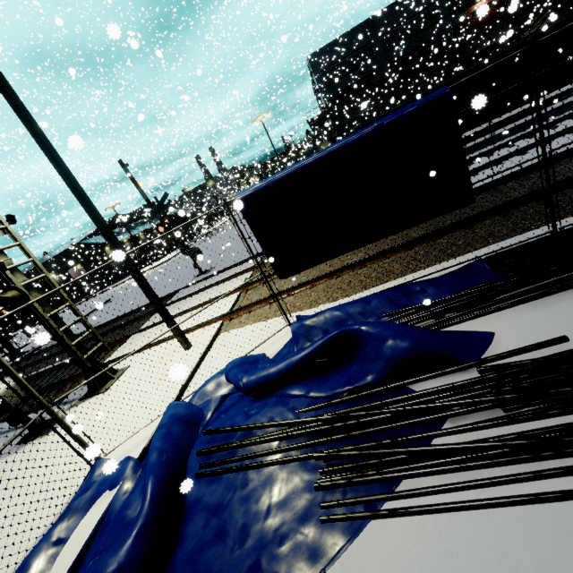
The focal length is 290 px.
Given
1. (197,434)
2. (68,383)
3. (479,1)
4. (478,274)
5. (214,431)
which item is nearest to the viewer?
(214,431)

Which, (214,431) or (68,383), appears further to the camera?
(68,383)

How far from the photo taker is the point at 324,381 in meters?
4.42

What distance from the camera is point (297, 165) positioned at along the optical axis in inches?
205

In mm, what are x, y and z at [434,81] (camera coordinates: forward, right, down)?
(36719, 18990, -26334)

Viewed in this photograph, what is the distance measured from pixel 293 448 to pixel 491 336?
302 cm

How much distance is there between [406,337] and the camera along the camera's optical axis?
3.88 meters

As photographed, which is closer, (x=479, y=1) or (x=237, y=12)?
(x=237, y=12)

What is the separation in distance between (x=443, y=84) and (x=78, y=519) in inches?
803

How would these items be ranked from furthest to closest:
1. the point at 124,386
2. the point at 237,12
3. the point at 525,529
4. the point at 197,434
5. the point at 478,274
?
the point at 237,12, the point at 124,386, the point at 478,274, the point at 197,434, the point at 525,529

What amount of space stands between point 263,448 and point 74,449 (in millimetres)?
3566

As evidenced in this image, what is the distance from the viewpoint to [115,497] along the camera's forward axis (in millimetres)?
4312

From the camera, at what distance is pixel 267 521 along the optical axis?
309 centimetres

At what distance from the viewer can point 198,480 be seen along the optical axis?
12.9ft

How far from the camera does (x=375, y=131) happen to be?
477 centimetres

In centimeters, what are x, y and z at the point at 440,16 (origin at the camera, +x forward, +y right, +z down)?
(3500, 1876, -3298)

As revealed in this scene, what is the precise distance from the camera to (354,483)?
9.56 ft

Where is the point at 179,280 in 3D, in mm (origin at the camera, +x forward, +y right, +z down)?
(21297, -7953, -433)

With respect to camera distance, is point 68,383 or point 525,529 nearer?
point 525,529

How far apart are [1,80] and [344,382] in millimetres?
8713

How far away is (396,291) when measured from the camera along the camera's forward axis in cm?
548

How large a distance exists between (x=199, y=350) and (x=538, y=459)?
271 inches

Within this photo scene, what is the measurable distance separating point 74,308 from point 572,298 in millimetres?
10697
